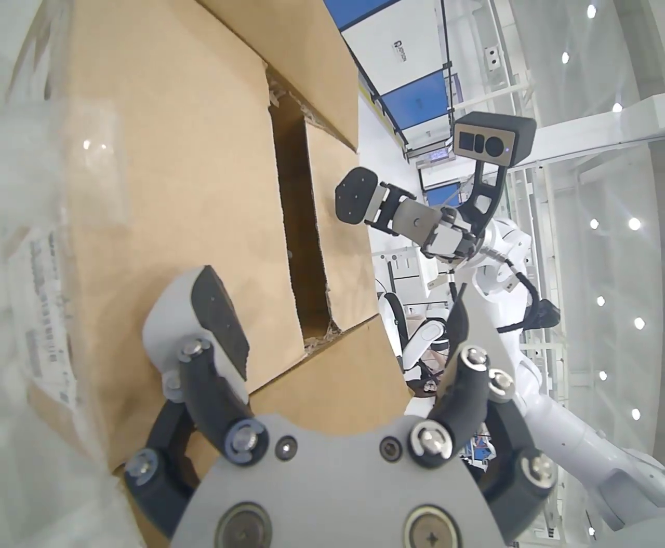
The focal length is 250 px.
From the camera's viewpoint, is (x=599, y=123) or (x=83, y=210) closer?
(x=83, y=210)

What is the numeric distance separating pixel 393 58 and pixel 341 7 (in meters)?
1.018

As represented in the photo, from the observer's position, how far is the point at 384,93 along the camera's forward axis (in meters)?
3.561

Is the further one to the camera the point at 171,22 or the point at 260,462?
the point at 171,22

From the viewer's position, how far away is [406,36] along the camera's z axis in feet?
8.426

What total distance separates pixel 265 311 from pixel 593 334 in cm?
814.5

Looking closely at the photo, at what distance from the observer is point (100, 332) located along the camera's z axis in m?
0.084

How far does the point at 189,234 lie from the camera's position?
118 millimetres

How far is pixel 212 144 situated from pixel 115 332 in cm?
10.4

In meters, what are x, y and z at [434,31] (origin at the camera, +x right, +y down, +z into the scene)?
(1.033, -2.655, 2.524)

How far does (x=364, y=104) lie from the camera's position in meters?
3.237

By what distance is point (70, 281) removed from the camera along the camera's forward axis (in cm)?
7.9

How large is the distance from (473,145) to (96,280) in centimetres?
29.1

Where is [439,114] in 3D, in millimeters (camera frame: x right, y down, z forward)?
(1836, -2934, 4438)

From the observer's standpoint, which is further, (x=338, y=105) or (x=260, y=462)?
(x=338, y=105)

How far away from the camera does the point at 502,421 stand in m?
0.072

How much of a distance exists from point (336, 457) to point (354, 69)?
1.355 feet

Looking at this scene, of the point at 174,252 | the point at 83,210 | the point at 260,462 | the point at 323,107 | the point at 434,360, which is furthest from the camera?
the point at 434,360

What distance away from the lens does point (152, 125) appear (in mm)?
104

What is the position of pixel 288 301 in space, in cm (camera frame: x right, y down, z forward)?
(-3.6, 2.0, 18.0)

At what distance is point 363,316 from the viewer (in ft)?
0.985

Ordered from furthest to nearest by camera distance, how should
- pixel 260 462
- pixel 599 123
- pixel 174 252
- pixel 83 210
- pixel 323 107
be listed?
pixel 599 123 → pixel 323 107 → pixel 174 252 → pixel 83 210 → pixel 260 462

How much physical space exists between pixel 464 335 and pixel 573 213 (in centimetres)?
810.5
